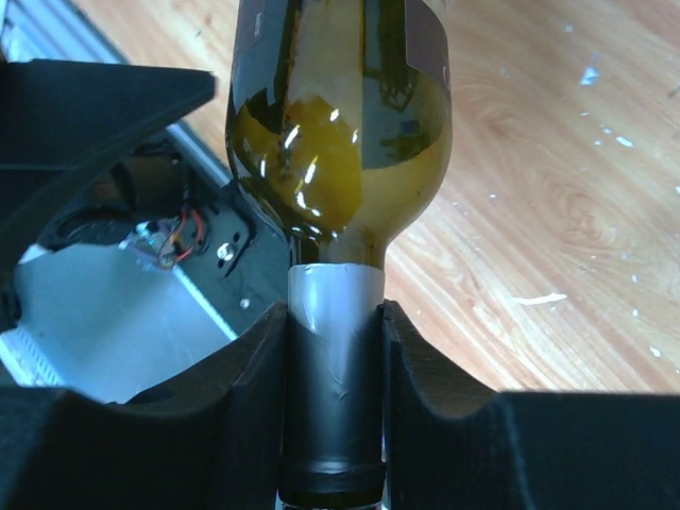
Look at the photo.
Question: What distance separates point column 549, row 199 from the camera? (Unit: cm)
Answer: 27 cm

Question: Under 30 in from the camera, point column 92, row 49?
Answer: yes

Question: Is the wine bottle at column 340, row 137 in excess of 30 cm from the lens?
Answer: no

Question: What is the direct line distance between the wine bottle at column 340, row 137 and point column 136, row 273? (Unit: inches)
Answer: 18 in

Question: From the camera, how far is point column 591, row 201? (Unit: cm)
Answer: 26 cm

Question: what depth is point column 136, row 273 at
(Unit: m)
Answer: 0.51 m

